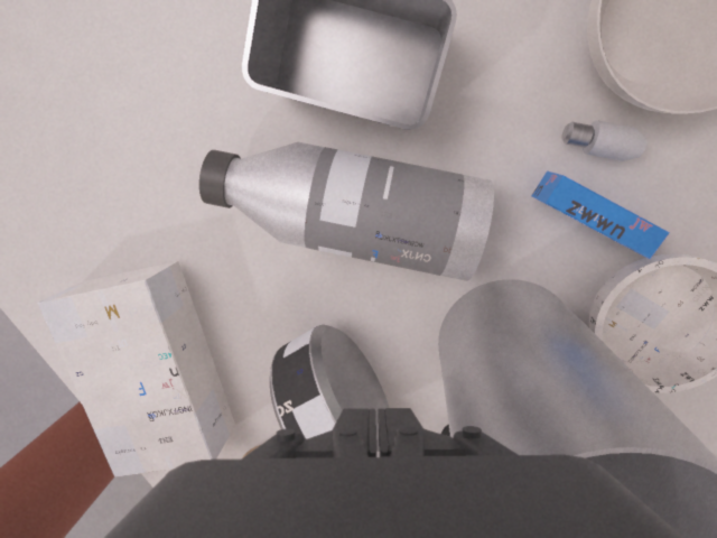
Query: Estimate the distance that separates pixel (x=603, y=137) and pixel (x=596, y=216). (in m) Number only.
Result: 0.04
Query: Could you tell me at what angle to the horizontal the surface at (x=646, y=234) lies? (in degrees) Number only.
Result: 0
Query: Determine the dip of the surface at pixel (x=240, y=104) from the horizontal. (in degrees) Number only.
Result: 0
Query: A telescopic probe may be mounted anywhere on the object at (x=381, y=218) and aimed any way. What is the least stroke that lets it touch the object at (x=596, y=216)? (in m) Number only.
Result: 0.03
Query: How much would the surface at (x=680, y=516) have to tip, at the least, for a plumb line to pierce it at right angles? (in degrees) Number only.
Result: 90
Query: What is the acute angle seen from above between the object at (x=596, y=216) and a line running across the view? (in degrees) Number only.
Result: 27
